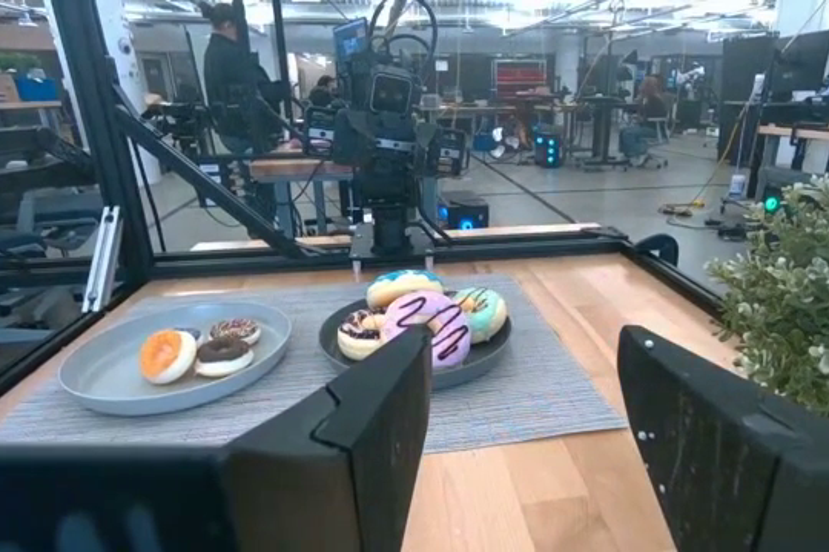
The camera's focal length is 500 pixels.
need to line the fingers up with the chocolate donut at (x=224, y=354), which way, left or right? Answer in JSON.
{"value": "left"}

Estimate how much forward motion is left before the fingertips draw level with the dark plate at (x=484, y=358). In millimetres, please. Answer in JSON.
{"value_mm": 310}

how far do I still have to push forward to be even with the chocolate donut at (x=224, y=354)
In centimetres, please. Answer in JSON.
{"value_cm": 30.4}

